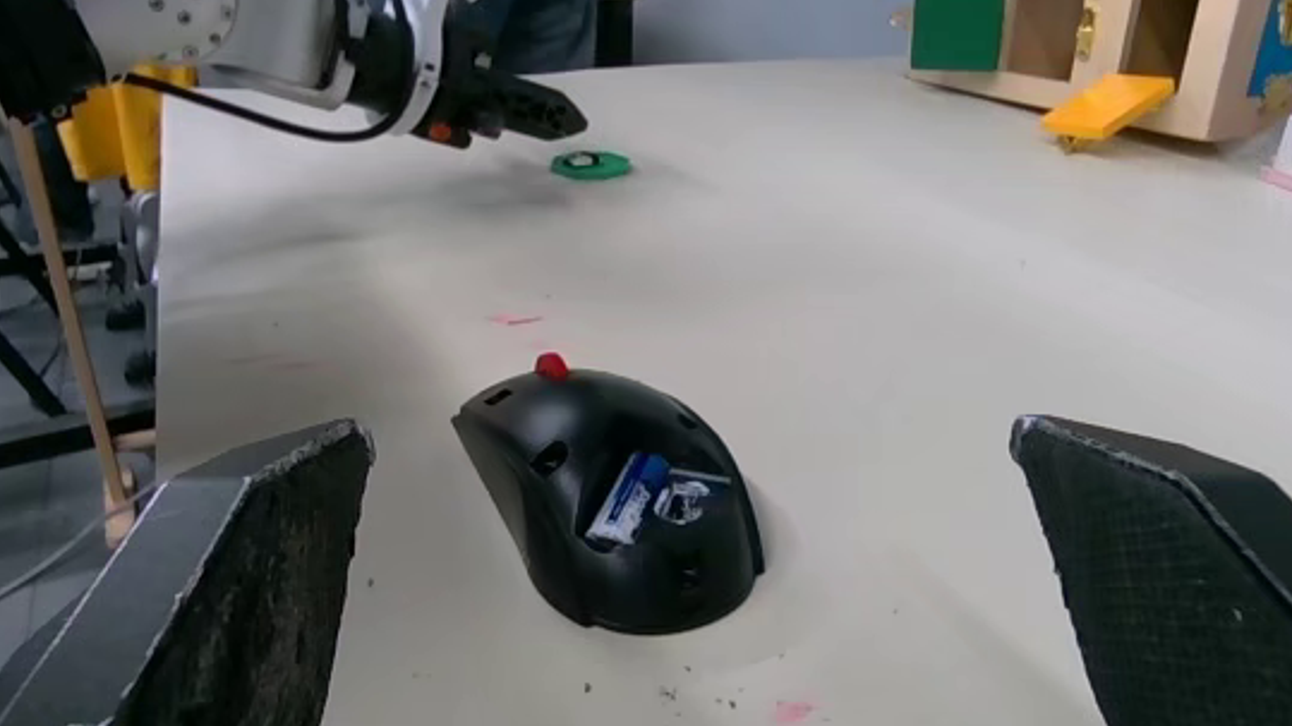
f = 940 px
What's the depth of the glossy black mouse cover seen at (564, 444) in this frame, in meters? Estimated at 0.242 m.
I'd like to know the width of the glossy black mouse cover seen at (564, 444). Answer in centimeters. Probably around 5.9 cm.
